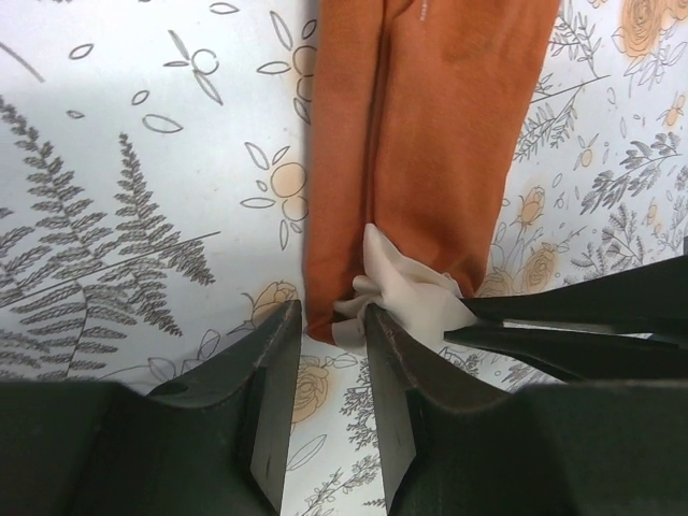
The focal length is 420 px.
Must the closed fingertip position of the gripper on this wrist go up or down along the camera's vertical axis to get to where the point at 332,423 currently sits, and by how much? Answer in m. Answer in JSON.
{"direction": "down", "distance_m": 0.050}

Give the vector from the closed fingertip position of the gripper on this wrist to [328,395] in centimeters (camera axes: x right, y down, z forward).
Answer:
(-0.2, 3.7, 2.3)

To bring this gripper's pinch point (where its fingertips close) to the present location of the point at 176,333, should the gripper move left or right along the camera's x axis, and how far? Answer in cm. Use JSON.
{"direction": "left", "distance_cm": 4.8}

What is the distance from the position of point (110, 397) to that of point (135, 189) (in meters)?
0.095

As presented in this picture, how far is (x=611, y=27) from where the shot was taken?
0.663 feet

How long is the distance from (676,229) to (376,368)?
0.321 meters

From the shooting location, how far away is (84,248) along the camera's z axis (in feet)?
0.368

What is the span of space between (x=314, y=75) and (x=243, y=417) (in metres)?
0.101

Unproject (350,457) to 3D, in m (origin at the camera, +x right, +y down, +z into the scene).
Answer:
(0.007, 0.089, 0.191)

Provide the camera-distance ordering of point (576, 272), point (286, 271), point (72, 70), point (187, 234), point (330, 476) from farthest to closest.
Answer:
point (576, 272), point (330, 476), point (286, 271), point (187, 234), point (72, 70)

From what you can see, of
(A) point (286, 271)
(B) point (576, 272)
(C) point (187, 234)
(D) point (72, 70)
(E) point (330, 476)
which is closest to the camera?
(D) point (72, 70)

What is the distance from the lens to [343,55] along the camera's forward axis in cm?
12.7

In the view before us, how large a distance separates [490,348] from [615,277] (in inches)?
1.95

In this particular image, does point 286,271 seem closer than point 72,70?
No

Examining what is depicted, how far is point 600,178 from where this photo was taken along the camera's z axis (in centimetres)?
23.5

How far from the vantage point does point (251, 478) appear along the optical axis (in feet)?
0.224

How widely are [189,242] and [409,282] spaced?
73 mm

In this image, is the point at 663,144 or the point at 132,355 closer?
the point at 132,355

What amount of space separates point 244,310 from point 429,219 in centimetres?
7.5

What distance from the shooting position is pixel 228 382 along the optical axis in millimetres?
79

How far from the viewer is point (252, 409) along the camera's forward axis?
0.231ft

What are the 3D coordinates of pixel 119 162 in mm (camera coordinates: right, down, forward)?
(-57, -26, 111)

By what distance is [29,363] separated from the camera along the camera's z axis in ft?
0.370

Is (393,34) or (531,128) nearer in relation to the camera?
(393,34)

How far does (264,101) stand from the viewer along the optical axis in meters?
0.126

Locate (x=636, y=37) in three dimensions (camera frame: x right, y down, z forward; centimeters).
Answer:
(15.5, -11.6, 21.5)

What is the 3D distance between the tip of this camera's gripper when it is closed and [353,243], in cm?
2.6
